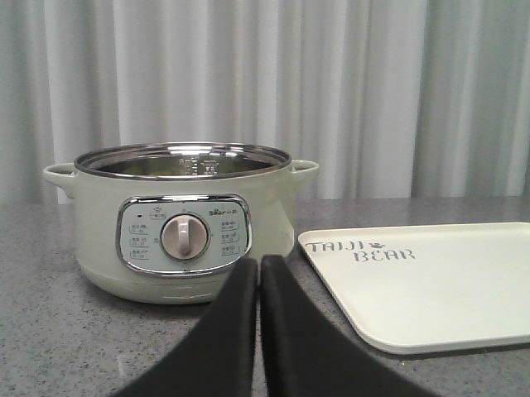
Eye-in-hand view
### To drag the round knob away from the centre of the photo, which way should it be pulled, right or left?
left

### Hit the round knob from its left side, as seen in the image: would it move toward the picture's middle?
yes

